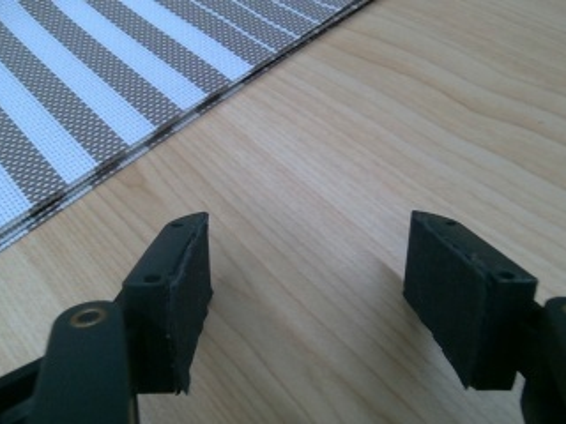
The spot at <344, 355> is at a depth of 10 cm.
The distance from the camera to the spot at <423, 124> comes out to 14 cm.
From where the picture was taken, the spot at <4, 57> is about 16 cm away.
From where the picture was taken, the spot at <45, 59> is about 16 cm away.
